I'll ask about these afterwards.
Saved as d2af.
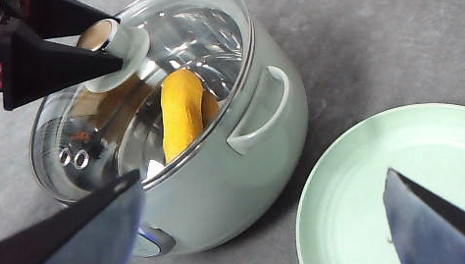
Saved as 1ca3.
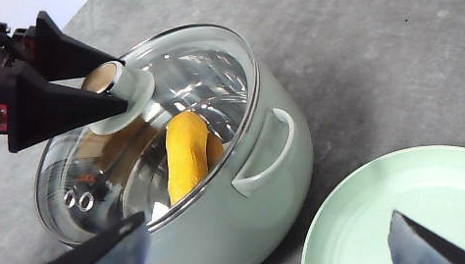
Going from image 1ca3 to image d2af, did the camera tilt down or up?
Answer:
down
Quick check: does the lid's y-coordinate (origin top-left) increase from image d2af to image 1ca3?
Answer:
yes
